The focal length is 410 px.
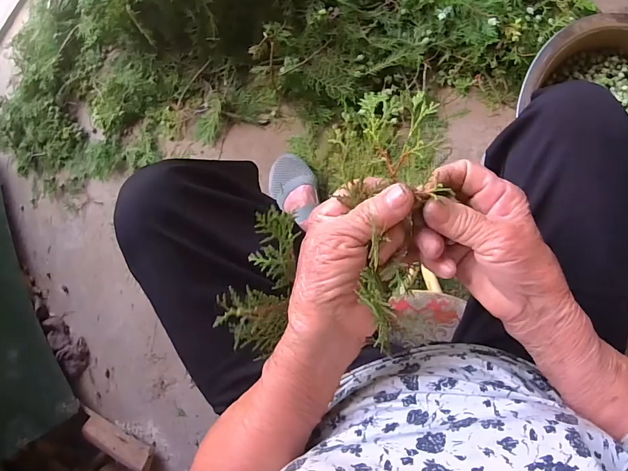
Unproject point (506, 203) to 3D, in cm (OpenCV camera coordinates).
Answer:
(12.6, -2.1, 25.1)

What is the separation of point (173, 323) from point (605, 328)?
0.402m

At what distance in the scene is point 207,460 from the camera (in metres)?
0.287

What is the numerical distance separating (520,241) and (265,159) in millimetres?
617

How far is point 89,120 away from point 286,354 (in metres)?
0.891

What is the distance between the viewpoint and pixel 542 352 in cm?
25.5

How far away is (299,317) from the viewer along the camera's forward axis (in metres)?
0.264

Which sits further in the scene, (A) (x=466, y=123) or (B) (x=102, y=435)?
(B) (x=102, y=435)

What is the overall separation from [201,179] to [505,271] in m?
0.274

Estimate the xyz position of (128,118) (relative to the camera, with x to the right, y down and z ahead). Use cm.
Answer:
(-42.5, -25.5, 83.5)

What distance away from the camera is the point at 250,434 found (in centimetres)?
27.5

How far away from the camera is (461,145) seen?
2.259 ft

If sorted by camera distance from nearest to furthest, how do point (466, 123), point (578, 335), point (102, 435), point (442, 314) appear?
point (578, 335) → point (442, 314) → point (466, 123) → point (102, 435)

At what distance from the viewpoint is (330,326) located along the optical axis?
261 millimetres

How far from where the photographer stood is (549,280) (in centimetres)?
22.8

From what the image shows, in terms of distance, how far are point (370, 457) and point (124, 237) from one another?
0.950 feet

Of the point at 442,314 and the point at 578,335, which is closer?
the point at 578,335

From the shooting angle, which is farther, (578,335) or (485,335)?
(485,335)

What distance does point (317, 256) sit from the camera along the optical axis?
25.7cm

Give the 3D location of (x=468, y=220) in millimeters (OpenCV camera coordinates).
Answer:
(97, -9, 246)

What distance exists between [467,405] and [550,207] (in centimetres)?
17.7

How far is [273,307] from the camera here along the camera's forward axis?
0.936ft

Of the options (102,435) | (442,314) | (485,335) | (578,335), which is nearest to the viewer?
(578,335)
